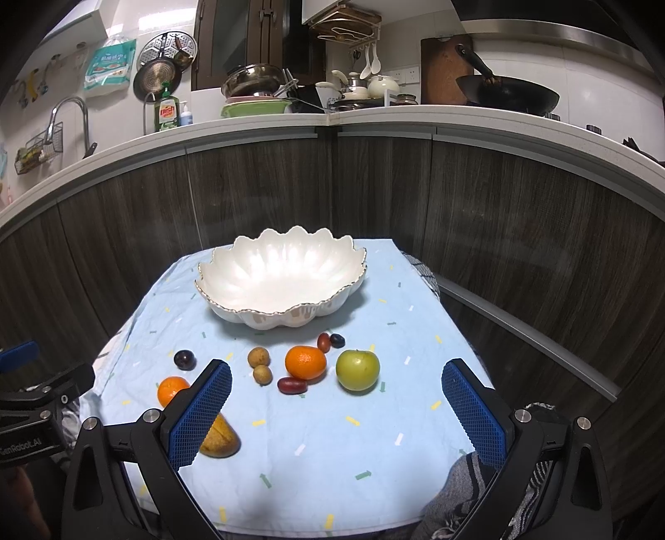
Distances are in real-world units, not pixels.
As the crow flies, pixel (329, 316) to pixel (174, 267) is 0.404 m.
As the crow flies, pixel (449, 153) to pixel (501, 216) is 0.165 m.
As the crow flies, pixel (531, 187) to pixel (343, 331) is 0.403 m.
